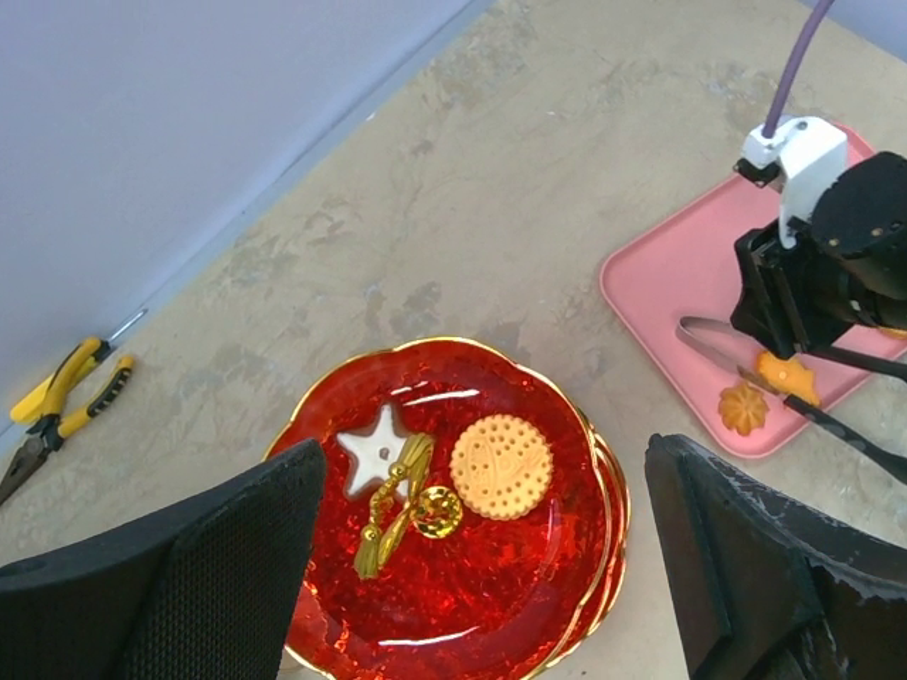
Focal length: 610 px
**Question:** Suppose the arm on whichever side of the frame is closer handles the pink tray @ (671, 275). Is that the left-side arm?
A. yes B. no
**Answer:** B

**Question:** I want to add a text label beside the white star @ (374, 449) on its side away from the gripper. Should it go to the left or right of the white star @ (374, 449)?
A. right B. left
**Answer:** B

